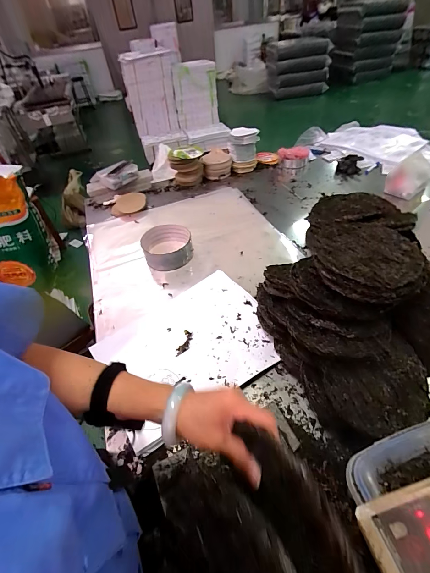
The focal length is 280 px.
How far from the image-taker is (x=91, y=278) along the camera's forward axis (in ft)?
3.46

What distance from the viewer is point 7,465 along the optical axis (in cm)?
17.8

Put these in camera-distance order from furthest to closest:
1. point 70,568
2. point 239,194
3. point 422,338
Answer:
point 239,194 > point 422,338 > point 70,568

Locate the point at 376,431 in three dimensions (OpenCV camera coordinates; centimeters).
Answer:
(29.7, 26.7, 51.6)

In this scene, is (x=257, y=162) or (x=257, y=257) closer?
(x=257, y=257)

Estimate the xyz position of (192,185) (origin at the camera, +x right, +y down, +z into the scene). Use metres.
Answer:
(-0.122, -0.541, 1.504)

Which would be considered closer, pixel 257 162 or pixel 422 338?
pixel 422 338

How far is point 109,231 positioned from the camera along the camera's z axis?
1.26 m

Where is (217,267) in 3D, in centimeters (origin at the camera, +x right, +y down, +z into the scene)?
(1.1, -7.2, 103.0)

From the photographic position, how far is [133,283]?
101.4 cm

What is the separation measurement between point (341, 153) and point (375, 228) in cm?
128.4

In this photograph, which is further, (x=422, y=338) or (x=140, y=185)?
(x=140, y=185)

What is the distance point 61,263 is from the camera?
2162 mm

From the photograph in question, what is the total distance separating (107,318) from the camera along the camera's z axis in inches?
35.94

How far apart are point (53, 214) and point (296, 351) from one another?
2.49 meters

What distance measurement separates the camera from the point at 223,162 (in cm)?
155.2

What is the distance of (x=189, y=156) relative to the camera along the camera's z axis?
1.41 meters

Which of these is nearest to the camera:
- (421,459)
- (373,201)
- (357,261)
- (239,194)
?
(421,459)

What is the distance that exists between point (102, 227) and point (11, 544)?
1253mm

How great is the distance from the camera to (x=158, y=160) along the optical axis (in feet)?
6.42

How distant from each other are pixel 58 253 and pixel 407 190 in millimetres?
2325

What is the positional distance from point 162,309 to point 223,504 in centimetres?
69.5

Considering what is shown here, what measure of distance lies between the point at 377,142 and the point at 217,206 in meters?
1.21
